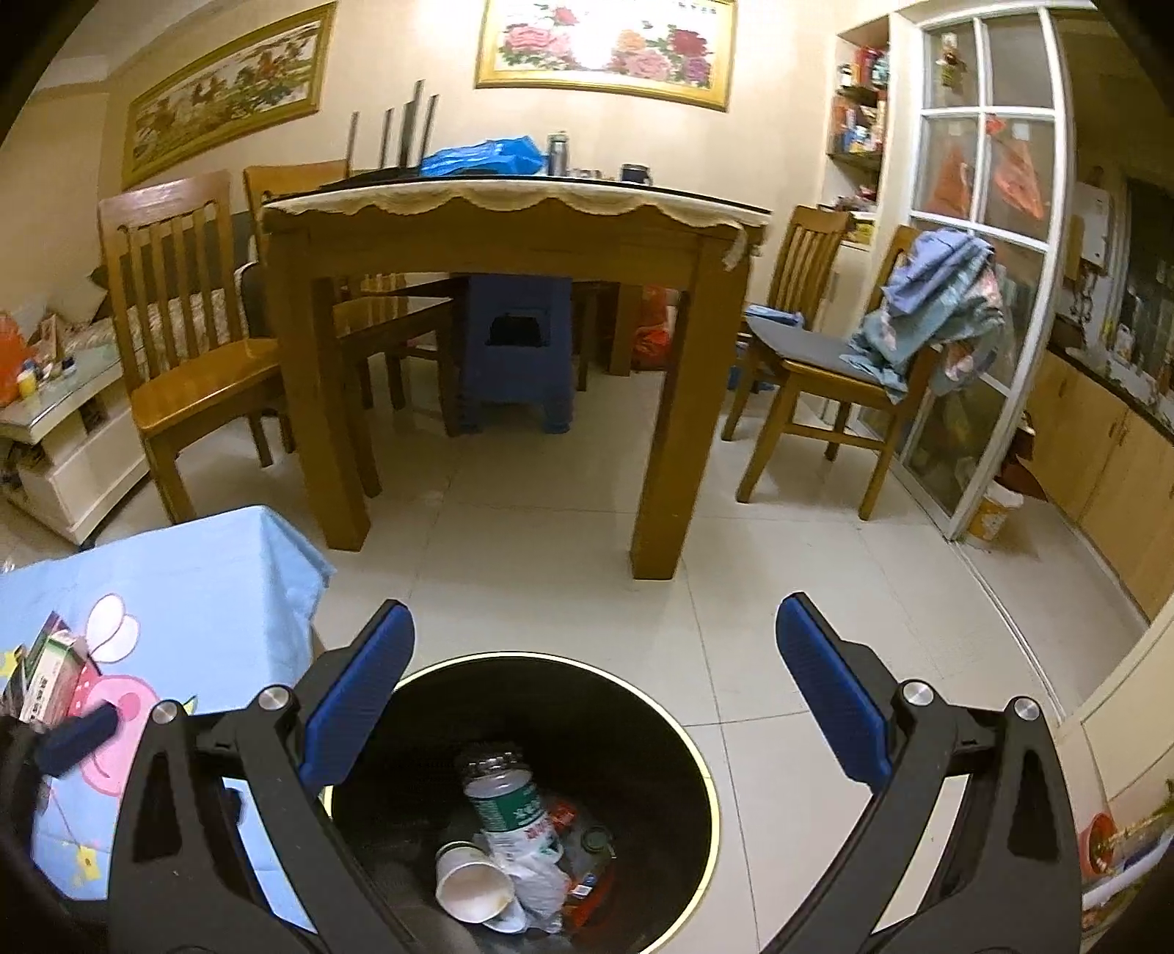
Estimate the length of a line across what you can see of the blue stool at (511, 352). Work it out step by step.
Physical size ≈ 32.6 cm
Edge pixels: (464, 352), (572, 354)
Size in the image = √((572 - 464)² + (354 - 352)²) = 108 px
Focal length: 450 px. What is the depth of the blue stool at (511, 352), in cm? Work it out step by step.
Depth = focal length × physical size / size in the image = 450 × 32.6 / 108 = 135.8 cm
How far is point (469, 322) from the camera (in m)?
1.248
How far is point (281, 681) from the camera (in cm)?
22.6
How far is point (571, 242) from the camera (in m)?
0.588
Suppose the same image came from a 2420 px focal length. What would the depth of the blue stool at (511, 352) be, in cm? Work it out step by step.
Depth = focal length × physical size / size in the image = 2420 × 32.6 / 108 = 730.5 cm
